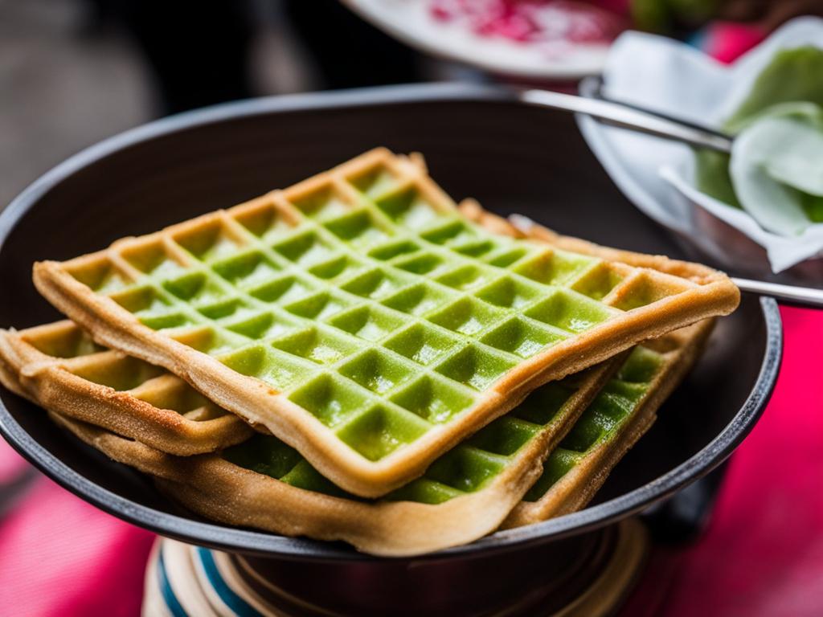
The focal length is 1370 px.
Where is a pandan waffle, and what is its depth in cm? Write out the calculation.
Location: (370, 312)
Endpoints: (39, 288), (726, 312)
Apparent size = √((726 - 39)² + (312 - 288)²) = 687 px
Actual size ≈ 17.0 cm
Depth = focal length × actual size / apparent size = 1370 × 17.0 / 687 = 33.9 cm
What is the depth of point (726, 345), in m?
0.357
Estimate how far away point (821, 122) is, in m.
0.411
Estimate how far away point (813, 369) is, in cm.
41.4
